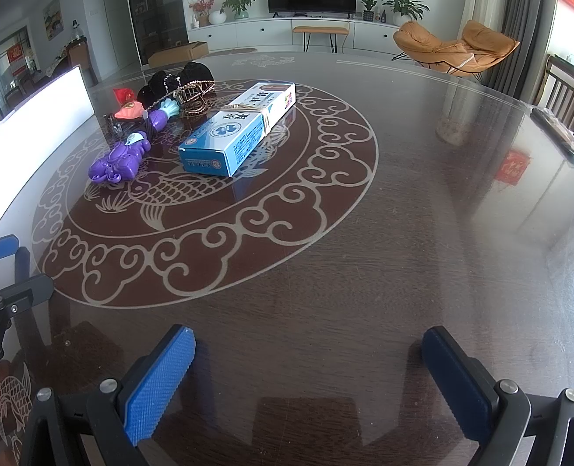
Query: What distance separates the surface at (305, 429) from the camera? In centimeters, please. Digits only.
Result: 8.5
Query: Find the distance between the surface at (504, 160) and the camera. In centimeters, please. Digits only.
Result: 19.6
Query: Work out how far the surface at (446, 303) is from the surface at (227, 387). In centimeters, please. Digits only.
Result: 11.0
